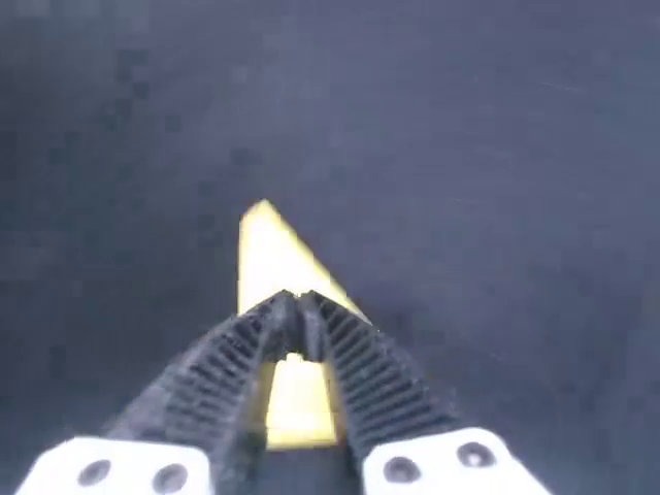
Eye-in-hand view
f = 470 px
**Is it the case that pixel [350, 351] lies farther from the camera than pixel [601, 327]? Write 1 for yes and 0 for no.**
0

**Is it the case that pixel [98, 349] lies farther from the camera than pixel [548, 251]? Write 1 for yes and 0 for no.**
0

**Is it the case that pixel [83, 367] lies farther from the camera than pixel [475, 27]? Write 1 for yes and 0 for no.**
0

**Along the viewing direction, how far away is pixel [364, 183]?**
The depth is 0.178 m.

**For the log: distance between pixel [475, 27] and pixel [548, 251]?**
0.098 m

